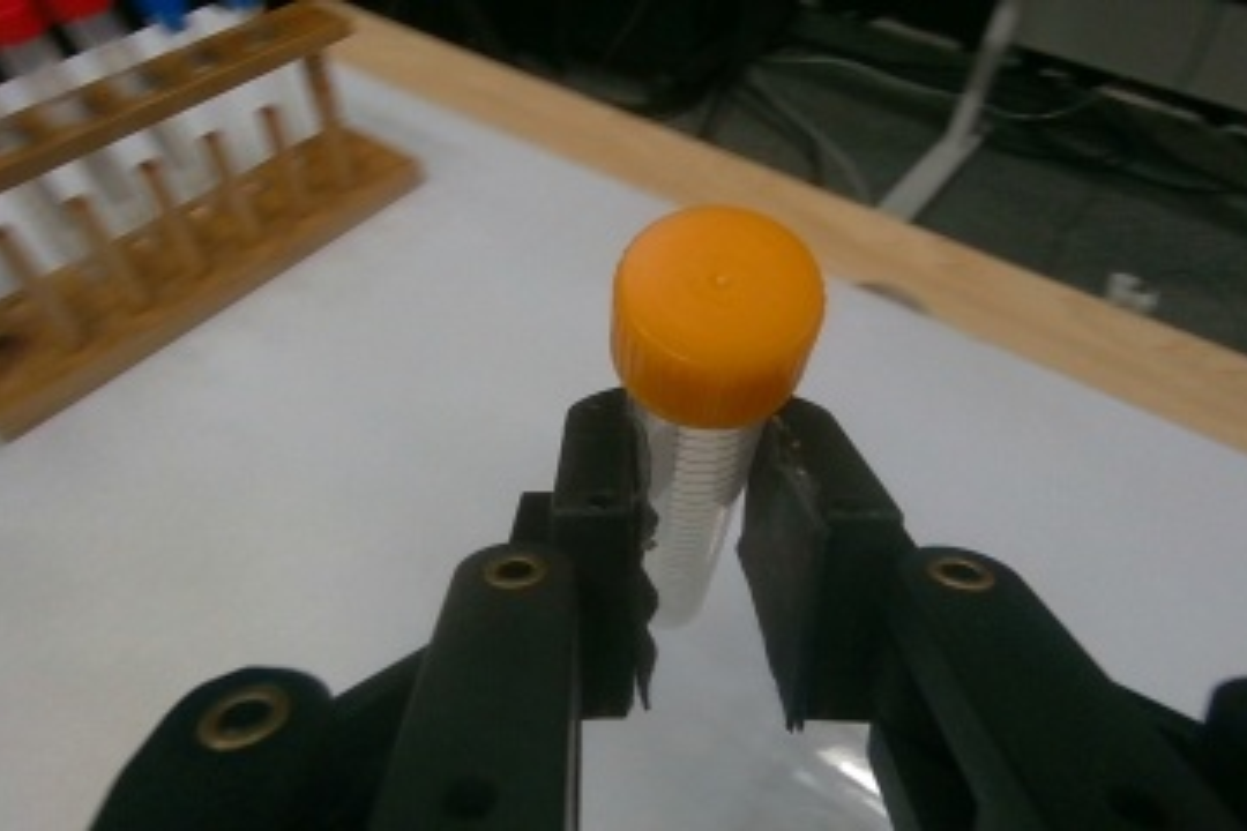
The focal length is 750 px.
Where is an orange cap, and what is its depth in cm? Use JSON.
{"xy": [718, 285], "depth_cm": 6.2}
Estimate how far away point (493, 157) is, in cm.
45.0
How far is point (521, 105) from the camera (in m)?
0.528
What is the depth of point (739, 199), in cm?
46.4
